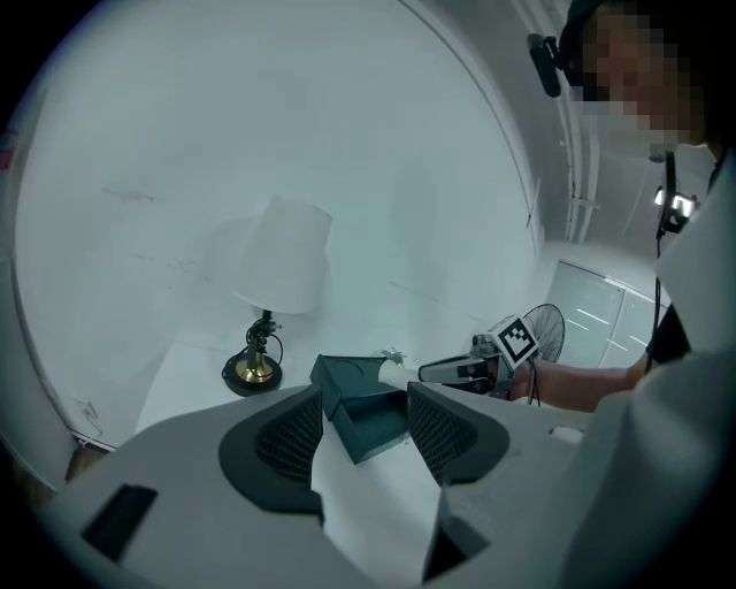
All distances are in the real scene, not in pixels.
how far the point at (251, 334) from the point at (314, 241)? Straight line: 22.1 cm.
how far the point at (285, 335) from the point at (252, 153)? Straight line: 44.7 cm.
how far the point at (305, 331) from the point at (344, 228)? Straight line: 30.5 cm.
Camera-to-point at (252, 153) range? It's 26.4 cm away.
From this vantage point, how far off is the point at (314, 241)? 27.5 cm or so.
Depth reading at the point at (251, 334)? It's roughly 30.1 cm from the lens.
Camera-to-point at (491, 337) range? Approximately 23.4 cm.
